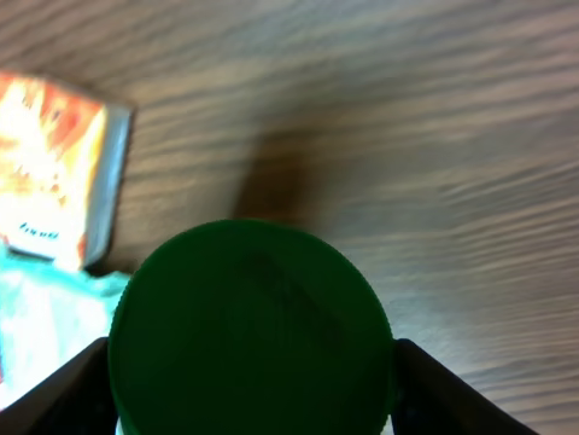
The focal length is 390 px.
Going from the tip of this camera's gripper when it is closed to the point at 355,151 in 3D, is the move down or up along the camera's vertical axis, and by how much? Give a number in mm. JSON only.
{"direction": "up", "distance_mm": 62}

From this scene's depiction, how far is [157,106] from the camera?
168mm

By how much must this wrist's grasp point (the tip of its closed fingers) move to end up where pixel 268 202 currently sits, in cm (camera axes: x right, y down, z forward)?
(-0.3, -4.1, 8.2)

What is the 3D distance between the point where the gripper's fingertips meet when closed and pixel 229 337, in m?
0.017

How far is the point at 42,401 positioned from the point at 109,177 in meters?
0.123

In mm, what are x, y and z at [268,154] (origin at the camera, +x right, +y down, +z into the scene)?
(-10, -28, 170)

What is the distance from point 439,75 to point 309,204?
7.3 centimetres

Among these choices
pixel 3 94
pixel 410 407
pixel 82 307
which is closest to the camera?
pixel 410 407

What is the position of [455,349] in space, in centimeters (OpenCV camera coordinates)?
(7.8, 6.3, 19.1)

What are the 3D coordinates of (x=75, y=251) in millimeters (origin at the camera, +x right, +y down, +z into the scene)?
(-94, 15, 165)

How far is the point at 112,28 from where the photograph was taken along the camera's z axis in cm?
16.0

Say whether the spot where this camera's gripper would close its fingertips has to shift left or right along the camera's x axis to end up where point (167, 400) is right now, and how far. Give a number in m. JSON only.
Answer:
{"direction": "left", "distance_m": 0.017}

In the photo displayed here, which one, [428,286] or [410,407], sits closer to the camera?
[410,407]

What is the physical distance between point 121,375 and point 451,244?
14.5 centimetres

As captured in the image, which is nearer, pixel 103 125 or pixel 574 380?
pixel 103 125

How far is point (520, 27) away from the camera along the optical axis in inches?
5.80

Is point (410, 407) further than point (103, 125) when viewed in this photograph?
No

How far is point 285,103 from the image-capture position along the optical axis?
0.535 ft

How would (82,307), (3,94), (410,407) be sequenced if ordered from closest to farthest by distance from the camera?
(410,407), (3,94), (82,307)

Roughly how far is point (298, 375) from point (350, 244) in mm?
104

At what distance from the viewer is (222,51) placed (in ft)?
0.521

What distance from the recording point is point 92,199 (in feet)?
0.525

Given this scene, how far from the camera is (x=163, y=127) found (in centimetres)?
17.1

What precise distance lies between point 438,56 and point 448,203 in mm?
59

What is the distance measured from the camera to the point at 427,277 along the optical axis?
18.1 centimetres

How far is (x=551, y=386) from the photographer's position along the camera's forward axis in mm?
191

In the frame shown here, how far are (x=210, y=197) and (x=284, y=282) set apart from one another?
10.1cm
